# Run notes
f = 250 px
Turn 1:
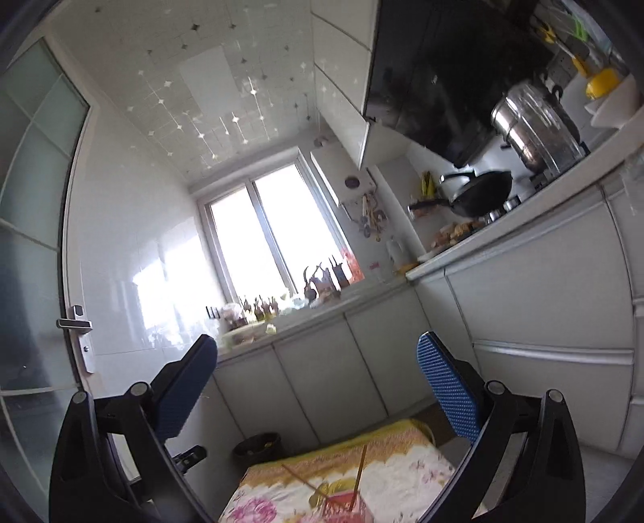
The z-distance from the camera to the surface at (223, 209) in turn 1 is 2.18m.
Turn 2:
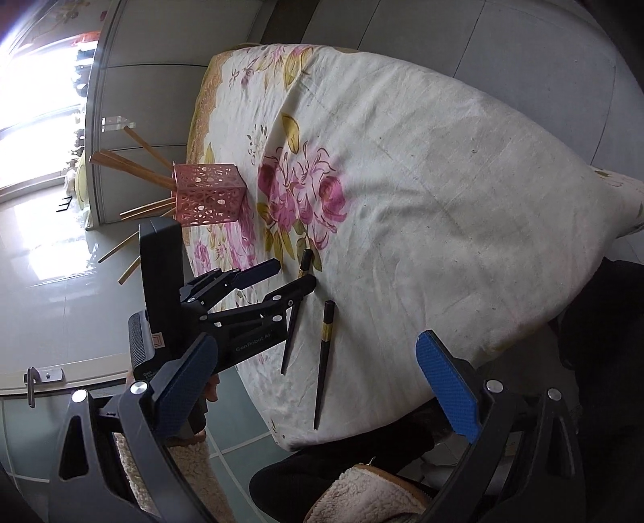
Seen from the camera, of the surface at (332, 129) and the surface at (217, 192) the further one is the surface at (217, 192).
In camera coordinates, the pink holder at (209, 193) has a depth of 0.31m.
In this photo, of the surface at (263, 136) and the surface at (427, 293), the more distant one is the surface at (263, 136).
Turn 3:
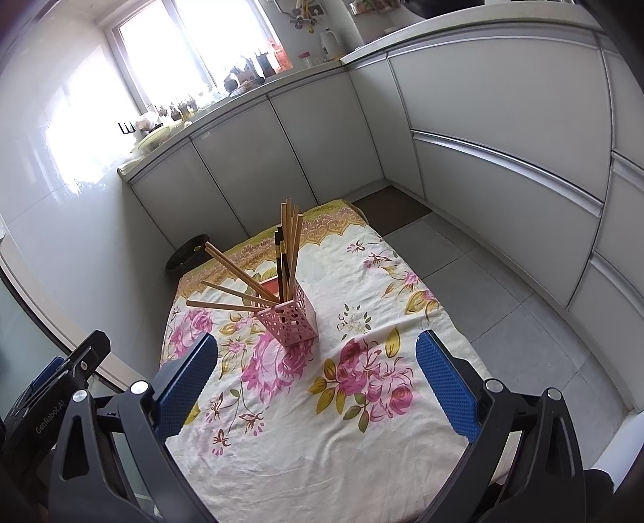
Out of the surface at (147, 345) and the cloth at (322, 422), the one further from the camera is the surface at (147, 345).
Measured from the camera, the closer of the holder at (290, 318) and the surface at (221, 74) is the holder at (290, 318).
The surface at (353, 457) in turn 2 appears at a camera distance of 0.31m.
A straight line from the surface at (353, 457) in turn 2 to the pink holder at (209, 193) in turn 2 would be 0.45m long.
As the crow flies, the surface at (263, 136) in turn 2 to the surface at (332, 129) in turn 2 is 0.13m.
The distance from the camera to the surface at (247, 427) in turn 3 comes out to 0.32m.
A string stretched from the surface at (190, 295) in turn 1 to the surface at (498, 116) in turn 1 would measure 1.72m.
